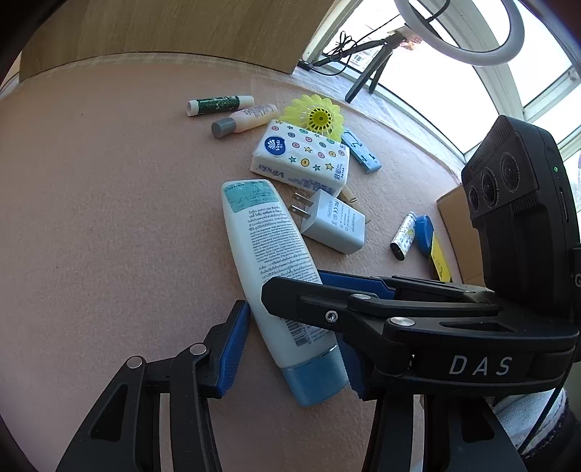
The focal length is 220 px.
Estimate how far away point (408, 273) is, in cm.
21.8
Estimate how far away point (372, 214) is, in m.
0.22
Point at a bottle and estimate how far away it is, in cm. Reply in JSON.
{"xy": [240, 120], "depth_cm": 17.0}
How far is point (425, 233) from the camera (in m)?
0.23
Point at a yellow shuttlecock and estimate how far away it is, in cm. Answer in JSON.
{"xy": [315, 113], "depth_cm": 18.4}
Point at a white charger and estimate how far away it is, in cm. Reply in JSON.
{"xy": [329, 222], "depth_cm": 15.8}
